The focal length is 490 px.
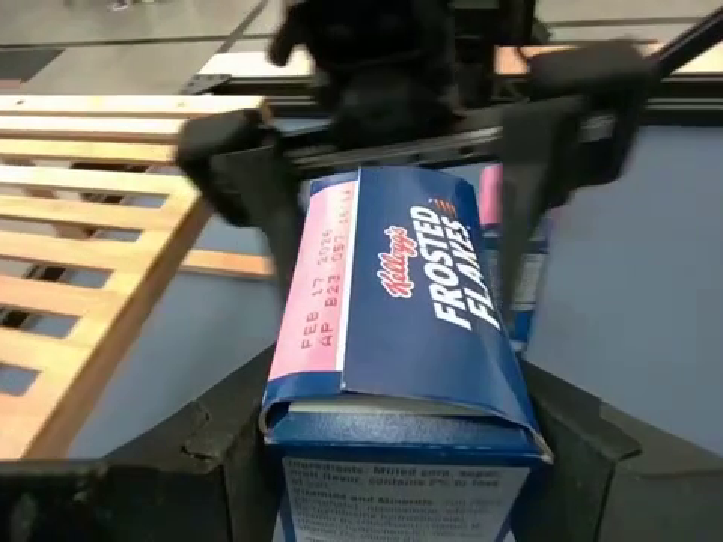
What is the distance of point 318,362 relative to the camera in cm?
7.6

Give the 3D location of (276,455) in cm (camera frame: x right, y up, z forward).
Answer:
(-1.3, -2.8, 7.2)

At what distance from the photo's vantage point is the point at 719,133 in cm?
48.9

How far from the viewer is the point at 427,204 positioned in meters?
0.10

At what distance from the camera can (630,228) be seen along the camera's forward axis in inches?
16.64

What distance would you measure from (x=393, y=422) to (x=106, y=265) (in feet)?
0.64

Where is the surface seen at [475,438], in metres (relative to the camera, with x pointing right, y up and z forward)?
(0.016, -0.024, 0.070)

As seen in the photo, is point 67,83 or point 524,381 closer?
point 524,381

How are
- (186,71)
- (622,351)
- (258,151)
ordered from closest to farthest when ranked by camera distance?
(258,151)
(622,351)
(186,71)

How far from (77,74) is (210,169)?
3234 millimetres

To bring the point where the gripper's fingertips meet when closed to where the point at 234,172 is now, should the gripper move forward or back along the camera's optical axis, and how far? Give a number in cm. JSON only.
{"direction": "forward", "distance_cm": 8.1}

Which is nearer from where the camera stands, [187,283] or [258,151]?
[258,151]

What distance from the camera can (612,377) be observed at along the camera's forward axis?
13.25 inches

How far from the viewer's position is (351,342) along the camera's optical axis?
7.7 centimetres

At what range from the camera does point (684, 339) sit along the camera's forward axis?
0.35 m

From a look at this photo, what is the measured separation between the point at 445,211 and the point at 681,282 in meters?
0.36

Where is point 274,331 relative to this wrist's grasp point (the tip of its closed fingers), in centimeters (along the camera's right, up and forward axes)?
(-7.5, -2.9, 28.1)

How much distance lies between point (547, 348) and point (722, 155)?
11.14 inches

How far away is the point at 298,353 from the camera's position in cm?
7.9

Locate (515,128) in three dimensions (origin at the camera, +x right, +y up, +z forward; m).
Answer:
(0.052, 0.048, 0.167)

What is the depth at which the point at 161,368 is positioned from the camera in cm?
38.1

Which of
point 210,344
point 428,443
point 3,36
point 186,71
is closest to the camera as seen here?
point 428,443

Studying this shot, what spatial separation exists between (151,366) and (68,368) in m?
0.21

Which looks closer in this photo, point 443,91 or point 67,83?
point 443,91

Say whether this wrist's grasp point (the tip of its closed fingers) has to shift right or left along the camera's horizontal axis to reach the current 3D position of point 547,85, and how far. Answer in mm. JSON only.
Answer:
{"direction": "right", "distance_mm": 58}

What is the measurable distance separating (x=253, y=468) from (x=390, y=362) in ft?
0.09

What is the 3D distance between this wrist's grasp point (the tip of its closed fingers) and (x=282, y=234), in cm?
9.2
